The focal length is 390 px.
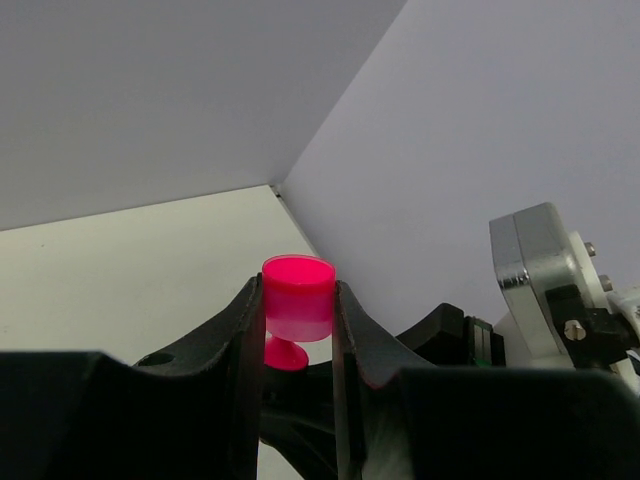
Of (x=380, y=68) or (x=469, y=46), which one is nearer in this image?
(x=469, y=46)

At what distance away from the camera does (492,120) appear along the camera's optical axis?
1.931 feet

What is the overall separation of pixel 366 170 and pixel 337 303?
67.2 cm

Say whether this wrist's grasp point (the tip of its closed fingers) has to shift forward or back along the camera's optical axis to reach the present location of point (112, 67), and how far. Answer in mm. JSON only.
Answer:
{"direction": "forward", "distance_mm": 284}

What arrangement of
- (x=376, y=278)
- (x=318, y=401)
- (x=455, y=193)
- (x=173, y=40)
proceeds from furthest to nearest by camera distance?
(x=376, y=278), (x=455, y=193), (x=173, y=40), (x=318, y=401)

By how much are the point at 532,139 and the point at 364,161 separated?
0.300m

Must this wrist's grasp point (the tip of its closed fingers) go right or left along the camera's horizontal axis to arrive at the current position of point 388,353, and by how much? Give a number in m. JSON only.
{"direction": "right", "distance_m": 0.020}

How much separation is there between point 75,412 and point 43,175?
0.589 metres

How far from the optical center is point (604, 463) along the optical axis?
1.18 inches

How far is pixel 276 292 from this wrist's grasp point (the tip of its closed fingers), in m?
0.017

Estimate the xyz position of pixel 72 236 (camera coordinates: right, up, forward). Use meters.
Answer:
(-0.375, 0.009, 0.591)

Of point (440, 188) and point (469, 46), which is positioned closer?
point (469, 46)

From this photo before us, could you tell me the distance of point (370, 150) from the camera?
747mm

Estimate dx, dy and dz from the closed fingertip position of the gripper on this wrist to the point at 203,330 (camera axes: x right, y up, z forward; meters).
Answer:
(-0.022, -0.004, -0.054)

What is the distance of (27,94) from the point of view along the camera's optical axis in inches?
15.94

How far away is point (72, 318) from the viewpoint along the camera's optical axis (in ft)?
1.734

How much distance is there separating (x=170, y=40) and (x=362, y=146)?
40.5cm

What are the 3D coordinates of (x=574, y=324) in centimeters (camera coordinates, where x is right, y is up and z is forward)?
(7.6, -2.4, 11.4)

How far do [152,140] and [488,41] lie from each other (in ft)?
1.674

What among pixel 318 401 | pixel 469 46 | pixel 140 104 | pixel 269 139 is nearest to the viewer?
pixel 318 401

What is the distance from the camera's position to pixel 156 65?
0.465m

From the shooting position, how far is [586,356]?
11.8 centimetres

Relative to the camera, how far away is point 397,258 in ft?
2.502

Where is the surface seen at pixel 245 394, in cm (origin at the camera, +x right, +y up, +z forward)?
(-1.7, -3.5, 8.9)

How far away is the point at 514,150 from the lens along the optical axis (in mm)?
577

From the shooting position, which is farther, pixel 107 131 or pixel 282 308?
pixel 107 131

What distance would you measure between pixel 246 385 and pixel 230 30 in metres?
0.500
